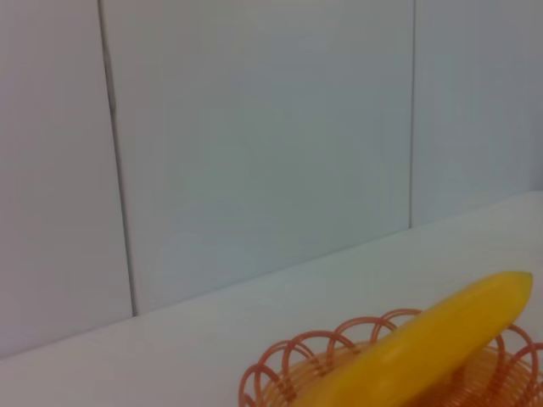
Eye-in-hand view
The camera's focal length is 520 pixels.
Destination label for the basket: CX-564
**Question:** What distance is the surface at (26, 272) from the camera at? A rough figure will do. Write numbers in words.
**Answer:** Forty-one centimetres

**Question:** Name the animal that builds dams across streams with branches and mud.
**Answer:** The beaver

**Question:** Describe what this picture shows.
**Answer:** A long yellow object rests in an orange-brown basket with a looped rim, on a white surface in front of pale upright panels.

**Question:** Report the depth value at the pale panelled wall at (254, 136). A rough figure will do. Write numbers in words.
**Answer:** Fifty-two centimetres

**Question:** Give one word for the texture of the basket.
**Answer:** Woven

**Question:** what's the real distance the pale panelled wall at (254, 136) to the surface at (36, 186)
A rough figure will do. Write numbers in words.
**Answer:** Twenty-one centimetres

**Question:** Checking: how far is the surface at (252, 248) from my camera right now? A rough figure will do. Write numbers in words.
**Answer:** Fifty-four centimetres

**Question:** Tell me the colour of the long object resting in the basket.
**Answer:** Yellow

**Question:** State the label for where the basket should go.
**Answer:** CX-564

